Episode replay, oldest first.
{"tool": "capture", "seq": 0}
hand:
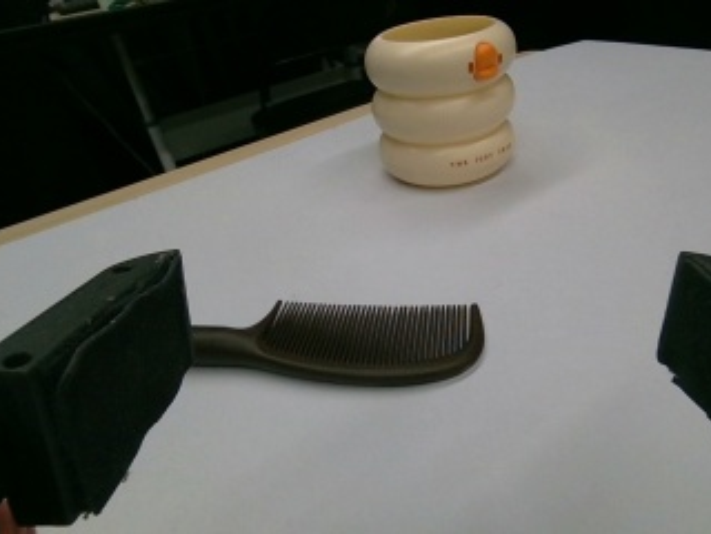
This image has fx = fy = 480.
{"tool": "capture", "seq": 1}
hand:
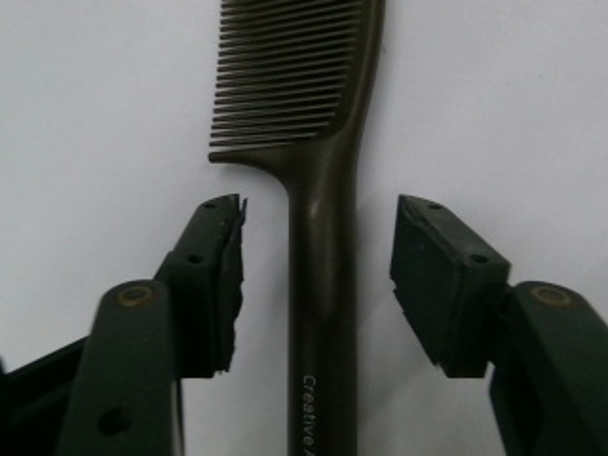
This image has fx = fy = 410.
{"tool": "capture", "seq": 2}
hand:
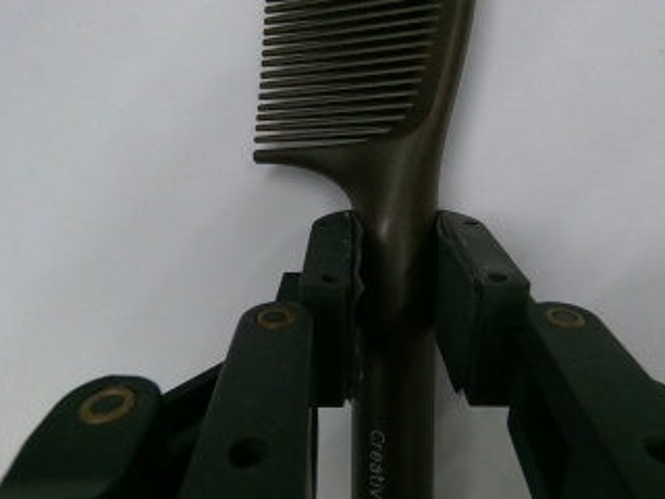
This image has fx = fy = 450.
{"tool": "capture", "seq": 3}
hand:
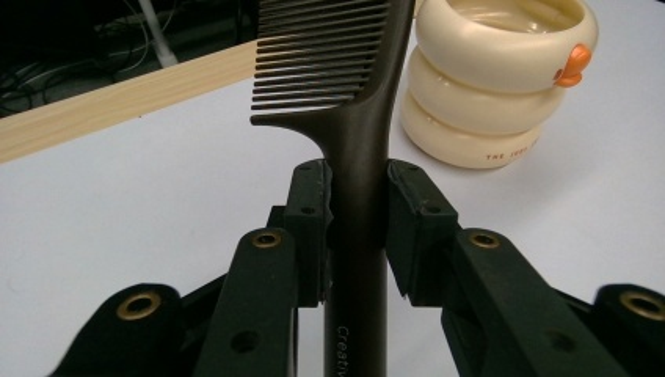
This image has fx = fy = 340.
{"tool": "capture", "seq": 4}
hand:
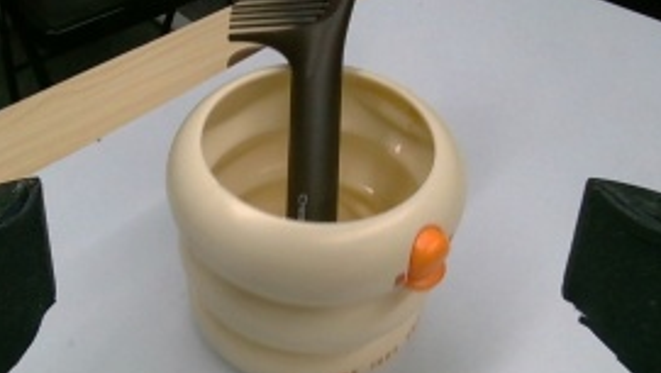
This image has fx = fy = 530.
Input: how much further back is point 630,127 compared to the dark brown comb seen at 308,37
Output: 6.9 inches
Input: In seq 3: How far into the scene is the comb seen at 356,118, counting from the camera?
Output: 3.8 inches
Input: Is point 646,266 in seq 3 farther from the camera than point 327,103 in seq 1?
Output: yep
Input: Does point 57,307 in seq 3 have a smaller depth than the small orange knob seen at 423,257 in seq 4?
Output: nope
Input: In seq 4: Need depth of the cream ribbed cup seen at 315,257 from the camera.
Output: 6.0 inches
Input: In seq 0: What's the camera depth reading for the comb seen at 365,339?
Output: 9.0 inches
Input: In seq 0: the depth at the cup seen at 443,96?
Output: 12.1 inches
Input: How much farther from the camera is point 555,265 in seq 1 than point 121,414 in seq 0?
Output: 1.5 inches
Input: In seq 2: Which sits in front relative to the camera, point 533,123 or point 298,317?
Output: point 298,317
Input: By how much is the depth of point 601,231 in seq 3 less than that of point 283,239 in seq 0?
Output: 4.3 inches
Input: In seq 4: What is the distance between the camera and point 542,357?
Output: 9.4 inches
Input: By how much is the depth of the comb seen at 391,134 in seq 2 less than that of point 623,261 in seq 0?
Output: 6.2 inches
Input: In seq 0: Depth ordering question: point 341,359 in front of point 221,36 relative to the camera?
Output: yep
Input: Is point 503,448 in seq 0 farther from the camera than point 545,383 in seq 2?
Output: yep
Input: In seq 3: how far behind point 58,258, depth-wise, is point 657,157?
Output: 2.1 inches
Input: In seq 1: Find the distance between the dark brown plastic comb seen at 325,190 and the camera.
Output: 3.9 inches
